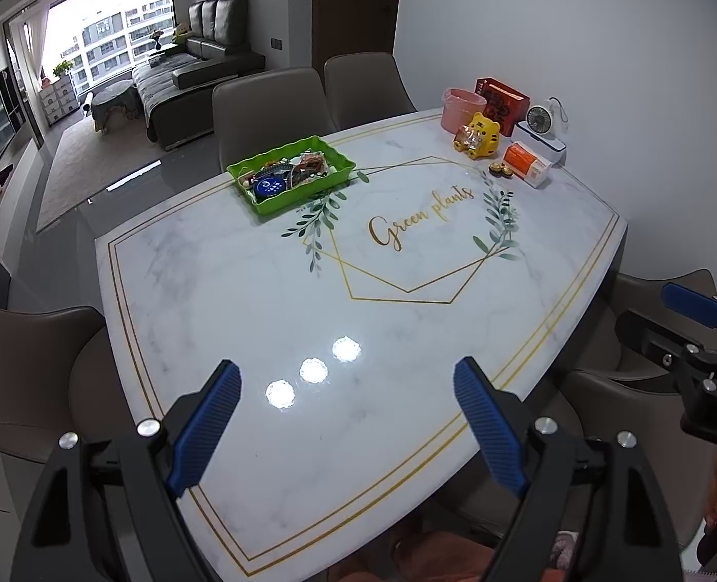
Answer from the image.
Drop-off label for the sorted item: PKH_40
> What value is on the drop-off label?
PKH_40
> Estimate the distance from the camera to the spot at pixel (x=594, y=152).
75.0 centimeters
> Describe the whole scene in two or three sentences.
A large white marble-look table with gold lines fills most of the view, with a green tray of small items and a cluster of objects near its far end. Chairs stand around it, and a dark sofa and a bright window are in the background. Black gripper parts with blue pads show at the bottom and right edges.
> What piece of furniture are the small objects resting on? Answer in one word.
Table
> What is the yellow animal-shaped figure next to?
A pink bucket
